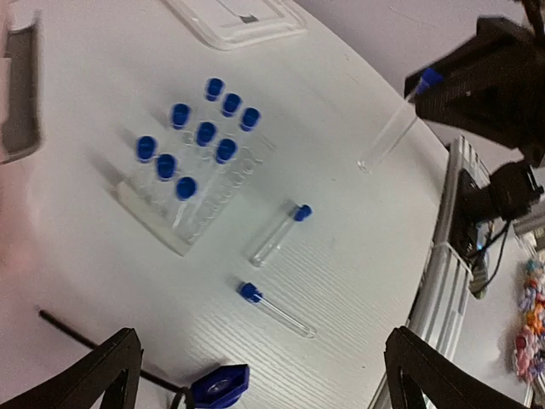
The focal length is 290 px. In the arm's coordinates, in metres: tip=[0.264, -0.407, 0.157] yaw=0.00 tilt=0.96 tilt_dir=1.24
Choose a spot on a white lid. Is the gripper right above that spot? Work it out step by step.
White lid: at (234, 21)
Going straight down, the gripper lands at: (186, 334)
Offset right in the image ≈ 0.010 m
Offset up in the image ≈ 0.416 m
Image right, in the arm's axes = (cos(yaw), sin(yaw)) = (cos(0.00), sin(0.00)) = (1.000, 0.000)
Image up, in the arm's axes = (-sin(yaw), cos(yaw)) = (0.000, 1.000)
Move = offset right × image right + offset up × image up = 0.010 × (1.000, 0.000) + 0.416 × (0.000, 1.000) = (0.010, 0.416) m
Goal = tip + move = (0.264, -0.407) + (0.010, 0.416) = (0.274, 0.009) m
Length of the move = √(0.010² + 0.416²) = 0.416 m
Lined up (within 0.02 m)? 0.416 ≥ 0.02, so no
